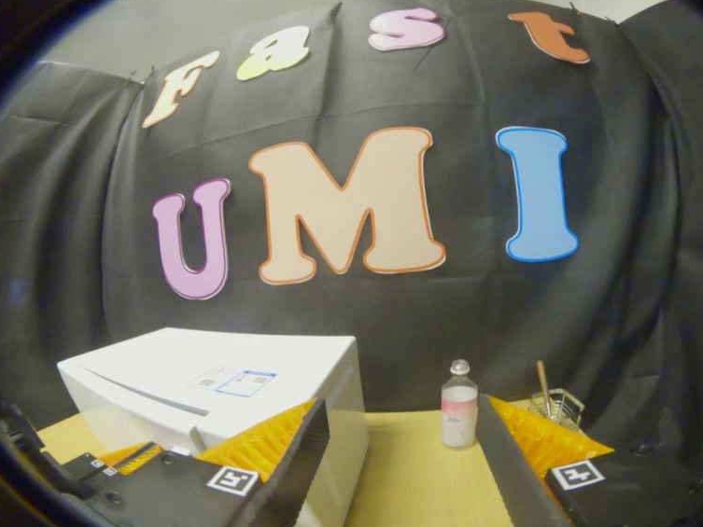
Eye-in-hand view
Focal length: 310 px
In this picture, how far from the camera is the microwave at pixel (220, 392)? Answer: ~25.4 centimeters.
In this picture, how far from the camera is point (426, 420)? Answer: ~48.6 centimeters.
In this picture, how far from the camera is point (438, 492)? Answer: ~28.2 centimeters.
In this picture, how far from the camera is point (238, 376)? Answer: ~29.8 centimeters.
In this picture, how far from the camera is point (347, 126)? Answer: ~53.7 centimeters.
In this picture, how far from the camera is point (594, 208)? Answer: ~43.3 centimeters.
